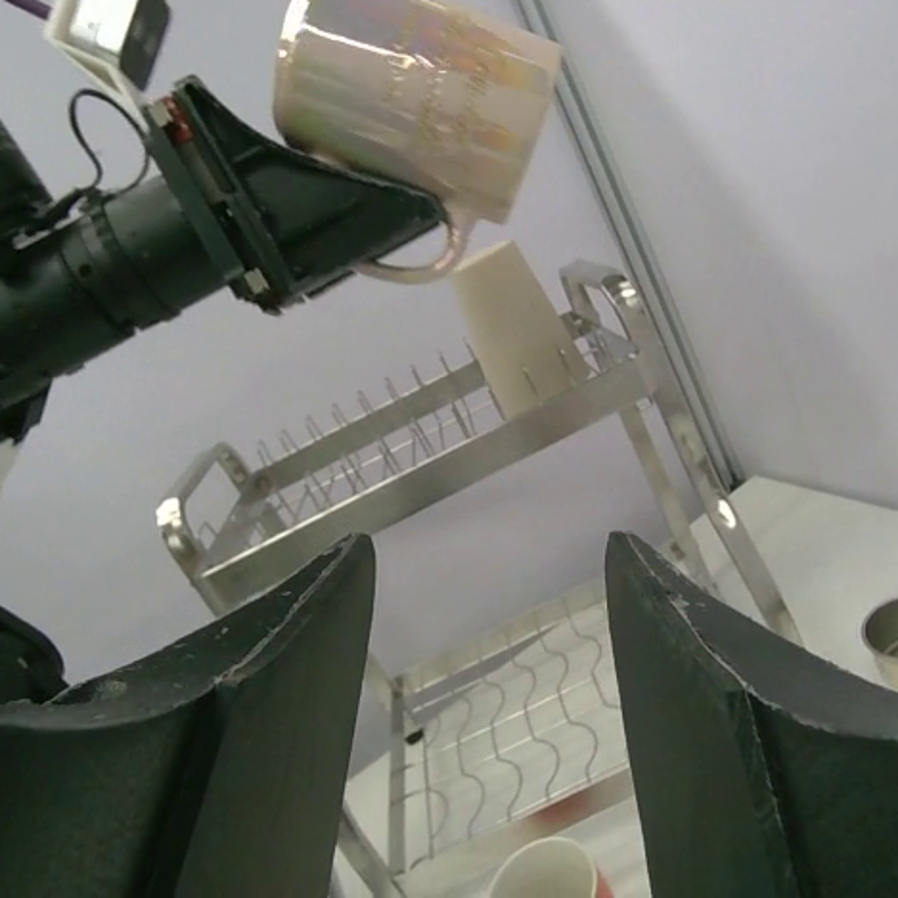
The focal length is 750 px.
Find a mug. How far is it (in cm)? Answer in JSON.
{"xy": [403, 85], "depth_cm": 31.7}
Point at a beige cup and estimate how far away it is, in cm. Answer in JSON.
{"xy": [531, 360], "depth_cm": 60.2}
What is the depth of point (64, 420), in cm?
76.5
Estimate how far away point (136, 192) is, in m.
0.327
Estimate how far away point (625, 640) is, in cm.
12.6
